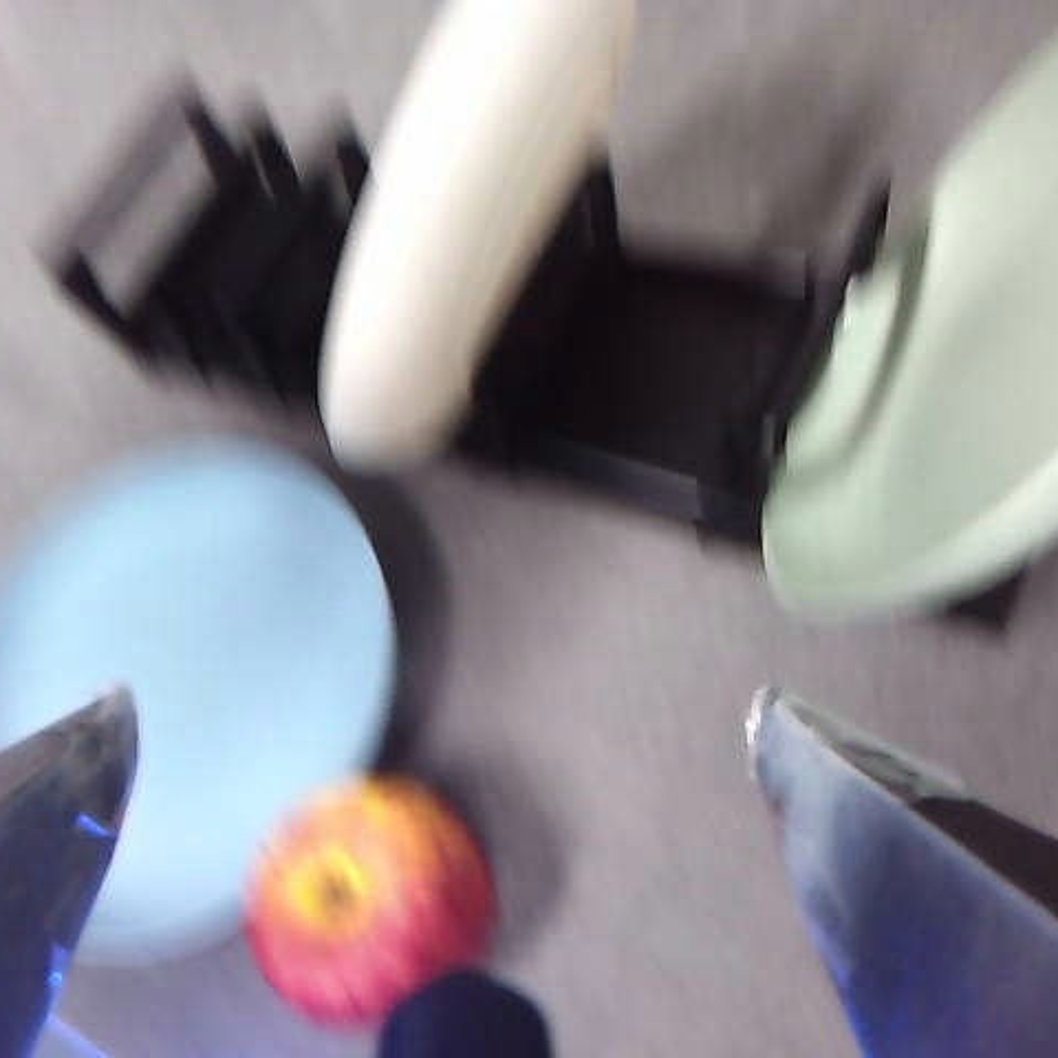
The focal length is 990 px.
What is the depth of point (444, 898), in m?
0.28
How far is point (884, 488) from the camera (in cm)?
31.8
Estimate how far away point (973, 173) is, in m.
0.33
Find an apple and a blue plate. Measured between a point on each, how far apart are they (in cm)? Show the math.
Apple: pixel (371, 891), depth ≈ 27.6 cm
Blue plate: pixel (179, 662), depth ≈ 41.0 cm
Gap in the image plane ≈ 10.0 cm
Depth gap = 41.0 - 27.6 = 13.4 cm
Distance = √(gap in the image plane² + depth gap²) = √(10.0² + 13.4²) = 16.7 cm
